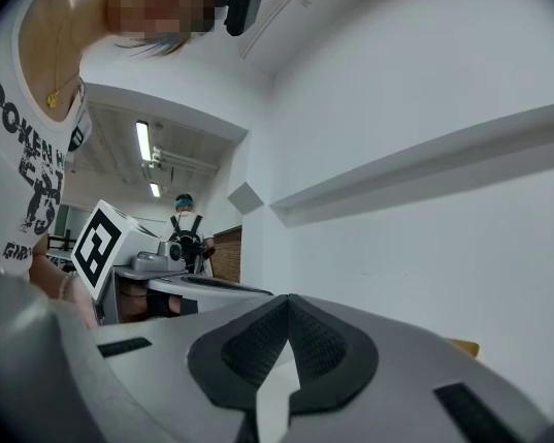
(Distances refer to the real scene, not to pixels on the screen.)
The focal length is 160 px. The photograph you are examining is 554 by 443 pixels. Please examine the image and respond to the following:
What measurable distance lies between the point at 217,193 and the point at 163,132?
65.68 inches

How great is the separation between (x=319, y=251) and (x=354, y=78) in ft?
3.53

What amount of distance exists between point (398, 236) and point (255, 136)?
4.233 feet

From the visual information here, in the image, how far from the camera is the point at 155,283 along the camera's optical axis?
4.12 inches

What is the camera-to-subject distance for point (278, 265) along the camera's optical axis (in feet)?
3.72

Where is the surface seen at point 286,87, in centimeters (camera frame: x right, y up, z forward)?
(7.2, 139.4, 131.8)

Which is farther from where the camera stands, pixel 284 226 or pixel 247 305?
pixel 284 226

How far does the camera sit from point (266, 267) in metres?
1.09

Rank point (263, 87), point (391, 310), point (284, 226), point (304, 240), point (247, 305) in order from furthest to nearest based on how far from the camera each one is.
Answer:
point (263, 87), point (284, 226), point (304, 240), point (391, 310), point (247, 305)

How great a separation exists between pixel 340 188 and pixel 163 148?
155.27 inches

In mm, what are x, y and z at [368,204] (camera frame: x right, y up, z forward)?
(457, 82, 700)

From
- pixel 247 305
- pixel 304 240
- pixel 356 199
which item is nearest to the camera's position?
pixel 247 305

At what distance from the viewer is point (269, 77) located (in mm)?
1657

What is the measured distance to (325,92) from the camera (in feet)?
2.75

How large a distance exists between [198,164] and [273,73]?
249.1 cm

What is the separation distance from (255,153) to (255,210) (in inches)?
18.60

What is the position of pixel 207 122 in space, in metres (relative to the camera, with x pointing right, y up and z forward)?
(-0.644, 0.895, 1.231)

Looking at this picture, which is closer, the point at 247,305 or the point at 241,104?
the point at 247,305

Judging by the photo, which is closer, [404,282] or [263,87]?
[404,282]

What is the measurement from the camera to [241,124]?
4.270 feet

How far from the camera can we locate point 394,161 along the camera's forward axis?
1.742 feet

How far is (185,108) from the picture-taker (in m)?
1.06

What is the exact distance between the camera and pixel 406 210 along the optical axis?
543mm
